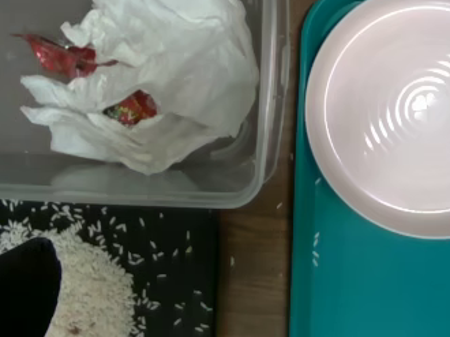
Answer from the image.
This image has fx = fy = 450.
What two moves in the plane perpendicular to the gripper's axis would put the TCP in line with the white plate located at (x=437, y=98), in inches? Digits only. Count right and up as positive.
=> (+4.9, -2.7)
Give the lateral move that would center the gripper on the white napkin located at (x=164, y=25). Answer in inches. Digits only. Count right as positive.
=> -3.1
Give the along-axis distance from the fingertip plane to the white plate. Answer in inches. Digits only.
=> 9.1
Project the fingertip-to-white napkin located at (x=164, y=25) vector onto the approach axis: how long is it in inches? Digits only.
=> 9.7
